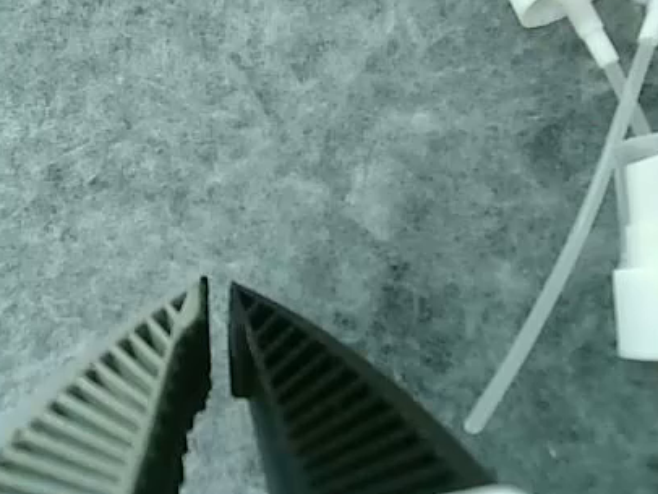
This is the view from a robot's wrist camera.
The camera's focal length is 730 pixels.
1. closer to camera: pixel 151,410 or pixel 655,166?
pixel 151,410
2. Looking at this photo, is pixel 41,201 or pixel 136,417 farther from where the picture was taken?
pixel 41,201
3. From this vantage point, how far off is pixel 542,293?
around 16 centimeters
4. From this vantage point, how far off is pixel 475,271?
around 16 centimeters
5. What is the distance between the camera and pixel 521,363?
around 15 centimeters
